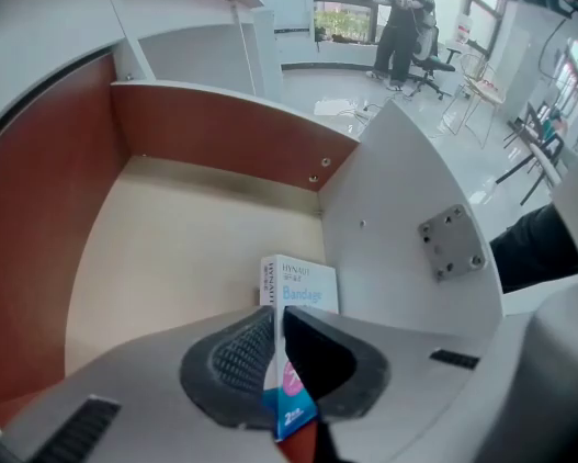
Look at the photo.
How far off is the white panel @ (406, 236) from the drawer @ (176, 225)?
8.0 in
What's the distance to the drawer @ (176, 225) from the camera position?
5.7 in
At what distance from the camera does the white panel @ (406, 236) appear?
4.3 in
